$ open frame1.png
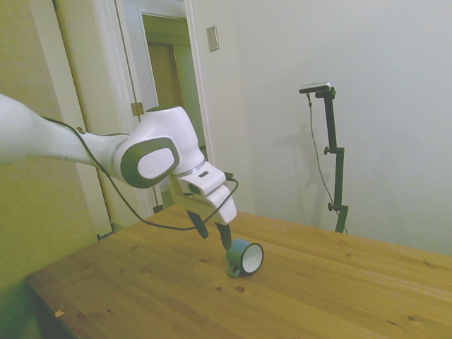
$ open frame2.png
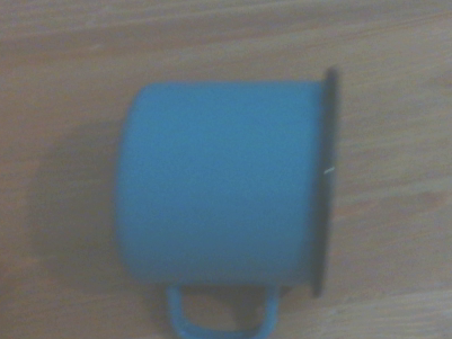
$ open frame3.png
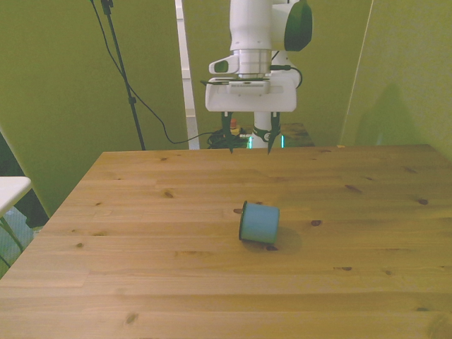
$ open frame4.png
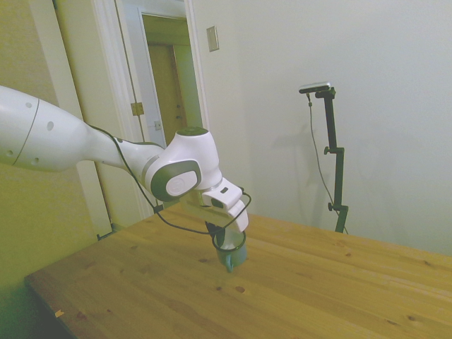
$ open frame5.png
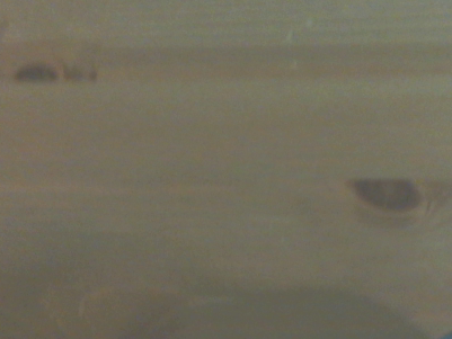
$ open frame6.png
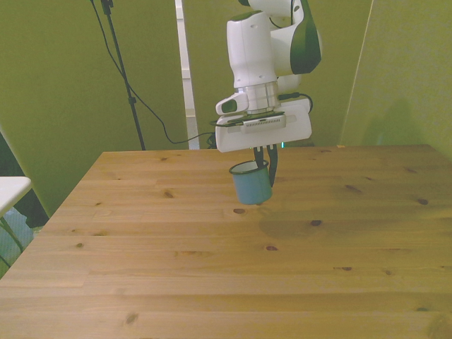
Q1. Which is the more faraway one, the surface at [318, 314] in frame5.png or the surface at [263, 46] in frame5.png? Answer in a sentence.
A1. In terms of distance to the camera, between the surface at [318, 314] in frame5.png and the surface at [263, 46] in frame5.png the larger belongs to the surface at [263, 46] in frame5.png.

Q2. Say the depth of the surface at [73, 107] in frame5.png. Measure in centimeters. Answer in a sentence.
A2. The distance between the lens and the surface at [73, 107] in frame5.png is 29 cm.

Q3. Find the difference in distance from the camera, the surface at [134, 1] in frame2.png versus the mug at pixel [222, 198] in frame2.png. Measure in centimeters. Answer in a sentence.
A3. Compared with the mug at pixel [222, 198] in frame2.png, the surface at [134, 1] in frame2.png is farther from the lens by 11 cm.

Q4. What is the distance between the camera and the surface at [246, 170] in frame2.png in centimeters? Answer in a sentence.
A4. The picture puts the surface at [246, 170] in frame2.png at a depth of 25 cm.

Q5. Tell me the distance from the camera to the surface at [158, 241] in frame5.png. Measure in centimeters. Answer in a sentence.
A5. The scene depth at the surface at [158, 241] in frame5.png is 27 cm.

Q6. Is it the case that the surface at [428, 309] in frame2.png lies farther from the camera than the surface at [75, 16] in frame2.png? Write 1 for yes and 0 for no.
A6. 0

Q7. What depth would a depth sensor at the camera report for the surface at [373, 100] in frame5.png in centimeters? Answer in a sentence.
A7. Seen from the camera, the surface at [373, 100] in frame5.png lies at a depth of 27 cm.

